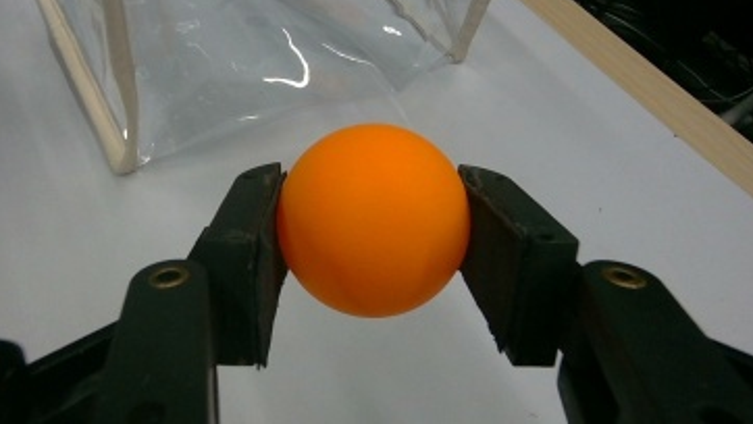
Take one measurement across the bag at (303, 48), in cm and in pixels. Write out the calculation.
Physical size ≈ 25.9 cm
Edge pixels: (55, 48), (466, 48)
Size in the image = 466 - 55 = 411 px
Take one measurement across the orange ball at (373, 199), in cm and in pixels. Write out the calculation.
Physical size ≈ 3.3 cm
Edge pixels: (373, 125), (373, 316)
Size in the image = 316 - 125 = 191 px
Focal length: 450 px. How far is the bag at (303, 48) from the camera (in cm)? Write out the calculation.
Distance from the camera = focal length · physical size / size in the image = 450 · 25.9 / 411 = 28.4 cm
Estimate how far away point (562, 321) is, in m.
0.067
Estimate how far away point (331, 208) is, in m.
0.072
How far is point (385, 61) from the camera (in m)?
0.310
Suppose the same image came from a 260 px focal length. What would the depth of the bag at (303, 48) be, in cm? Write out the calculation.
Distance from the camera = focal length · physical size / size in the image = 260 · 25.9 / 411 = 16.4 cm
